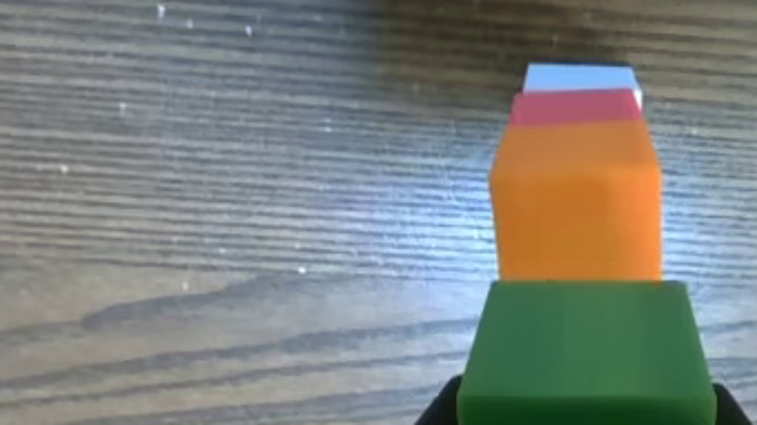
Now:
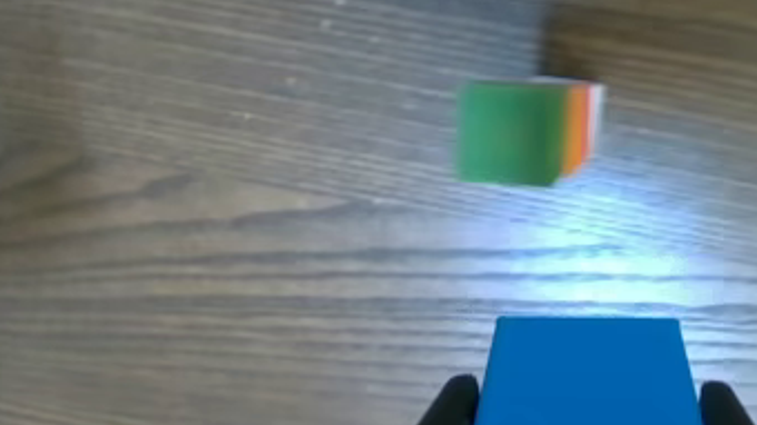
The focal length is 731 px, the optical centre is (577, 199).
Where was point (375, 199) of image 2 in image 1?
[297, 267]
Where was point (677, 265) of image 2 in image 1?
[749, 308]
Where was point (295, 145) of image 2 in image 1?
[153, 204]
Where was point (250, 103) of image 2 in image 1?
[63, 148]
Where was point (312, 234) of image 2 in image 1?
[210, 326]
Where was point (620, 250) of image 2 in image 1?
hidden
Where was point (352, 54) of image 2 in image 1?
[217, 55]
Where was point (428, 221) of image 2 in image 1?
[383, 289]
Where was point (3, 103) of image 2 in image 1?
out of view
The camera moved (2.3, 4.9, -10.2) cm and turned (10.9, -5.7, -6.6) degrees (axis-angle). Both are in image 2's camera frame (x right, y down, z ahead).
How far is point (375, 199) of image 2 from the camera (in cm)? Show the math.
In image 1: (297, 267)
Lens distortion: small
With the camera's turn undone = (297, 267) rotated by (-10.9, 5.7, 6.6) degrees = (356, 378)
Parallax in y = 378 - 199 = 179 px
Pixels from centre = 378 - 199 = 179 px
Depth = (focal length * move down - pixels from centre * move ahead) / parallax = (731 * 4.9 - 179 * (-10.2)) / 179 = (3581.9 - (-1825.8)) / 179 = 5407.7 / 179 = 30.2 cm
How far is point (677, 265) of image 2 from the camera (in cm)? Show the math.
In image 1: (749, 308)
Lens distortion: small
With the camera's turn undone = (749, 308) rotated by (-10.9, 5.7, 6.6) degrees = (816, 487)
Parallax in y = 487 - 265 = 222 px
Pixels from centre = 487 - 199 = 288 px
Depth = (focal length * move down - pixels from centre * move ahead) / parallax = (731 * 4.9 - 288 * (-10.2)) / 222 = (3581.9 - (-2937.6)) / 222 = 6519.5 / 222 = 29.4 cm
